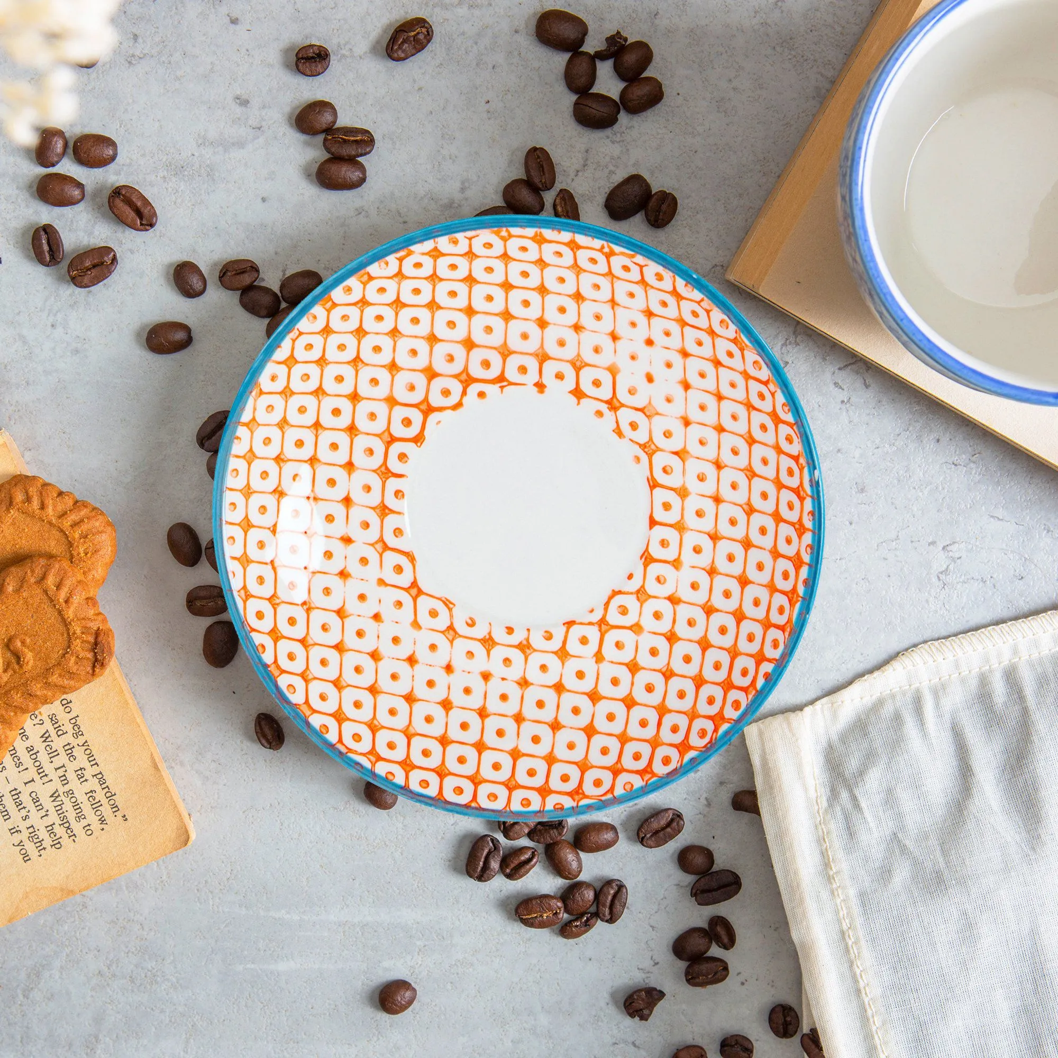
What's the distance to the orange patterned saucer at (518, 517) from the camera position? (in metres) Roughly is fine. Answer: approximately 0.33m
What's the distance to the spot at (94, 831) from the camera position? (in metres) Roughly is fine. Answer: approximately 0.35m
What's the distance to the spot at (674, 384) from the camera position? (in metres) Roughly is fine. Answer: approximately 0.32m
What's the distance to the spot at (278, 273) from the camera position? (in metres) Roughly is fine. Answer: approximately 0.35m
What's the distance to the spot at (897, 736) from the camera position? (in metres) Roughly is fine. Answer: approximately 0.35m
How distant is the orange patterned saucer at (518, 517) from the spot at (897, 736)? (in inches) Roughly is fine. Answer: approximately 5in
